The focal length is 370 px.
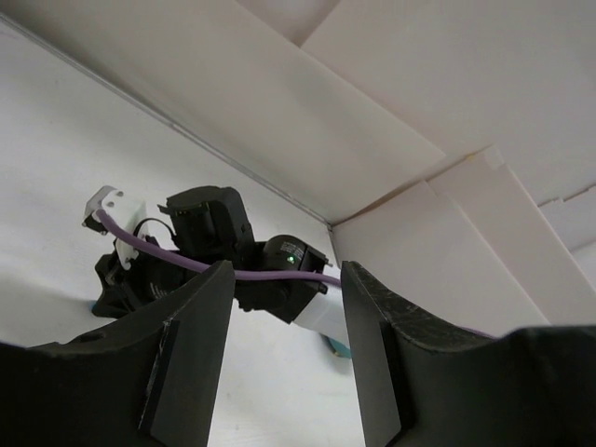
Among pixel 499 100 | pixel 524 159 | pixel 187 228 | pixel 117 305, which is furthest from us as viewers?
pixel 524 159

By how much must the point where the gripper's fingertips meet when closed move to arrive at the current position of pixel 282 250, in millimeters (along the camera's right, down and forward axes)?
(-13, 6, 230)

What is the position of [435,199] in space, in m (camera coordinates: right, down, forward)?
(0.409, -0.088, 1.105)

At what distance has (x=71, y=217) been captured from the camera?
0.497 metres

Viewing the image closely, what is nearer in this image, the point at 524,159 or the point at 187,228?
the point at 187,228

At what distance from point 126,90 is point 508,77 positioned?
838 mm

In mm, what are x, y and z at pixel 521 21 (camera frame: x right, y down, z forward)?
(433, -406, 708)

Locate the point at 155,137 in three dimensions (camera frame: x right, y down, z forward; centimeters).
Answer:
(-28.8, -18.2, 72.1)

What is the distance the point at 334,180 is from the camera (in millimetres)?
1067

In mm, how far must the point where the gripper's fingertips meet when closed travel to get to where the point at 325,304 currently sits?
224

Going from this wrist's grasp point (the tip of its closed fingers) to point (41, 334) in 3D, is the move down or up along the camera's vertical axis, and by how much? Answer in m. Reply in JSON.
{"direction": "down", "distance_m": 0.102}

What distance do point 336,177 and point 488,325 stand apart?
55.4 centimetres

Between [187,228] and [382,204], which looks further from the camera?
[382,204]

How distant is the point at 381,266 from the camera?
1116 mm

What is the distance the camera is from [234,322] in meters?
0.646

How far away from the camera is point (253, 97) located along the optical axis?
78.6 centimetres

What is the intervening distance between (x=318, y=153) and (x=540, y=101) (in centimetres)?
56.3

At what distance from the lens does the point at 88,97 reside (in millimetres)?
628

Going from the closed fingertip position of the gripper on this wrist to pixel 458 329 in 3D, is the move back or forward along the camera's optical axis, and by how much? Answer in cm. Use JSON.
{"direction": "back", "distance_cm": 7.2}

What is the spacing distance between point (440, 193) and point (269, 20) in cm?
71.8

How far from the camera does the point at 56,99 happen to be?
1.881 ft

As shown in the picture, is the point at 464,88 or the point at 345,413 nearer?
the point at 345,413

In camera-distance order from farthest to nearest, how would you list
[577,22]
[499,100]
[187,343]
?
[499,100], [577,22], [187,343]

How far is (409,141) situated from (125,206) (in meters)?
0.772

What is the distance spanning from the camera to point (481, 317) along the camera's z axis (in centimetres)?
91.2

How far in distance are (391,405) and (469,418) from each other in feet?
0.091

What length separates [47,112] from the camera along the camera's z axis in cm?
54.8
